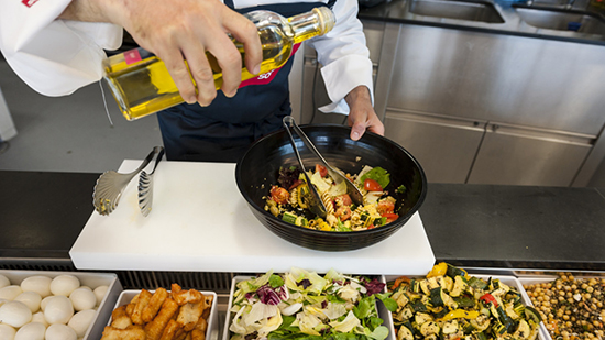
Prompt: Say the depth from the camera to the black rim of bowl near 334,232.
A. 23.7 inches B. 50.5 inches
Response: A. 23.7 inches

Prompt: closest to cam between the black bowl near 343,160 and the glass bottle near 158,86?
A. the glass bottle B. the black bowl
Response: A. the glass bottle

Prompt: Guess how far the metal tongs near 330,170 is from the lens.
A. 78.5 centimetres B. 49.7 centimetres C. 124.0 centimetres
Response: A. 78.5 centimetres

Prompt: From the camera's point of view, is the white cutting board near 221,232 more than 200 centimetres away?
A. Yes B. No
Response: B. No

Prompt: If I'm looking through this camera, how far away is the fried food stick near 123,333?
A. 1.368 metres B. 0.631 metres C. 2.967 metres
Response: B. 0.631 metres

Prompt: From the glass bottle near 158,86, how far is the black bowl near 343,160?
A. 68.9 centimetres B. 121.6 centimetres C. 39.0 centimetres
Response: C. 39.0 centimetres

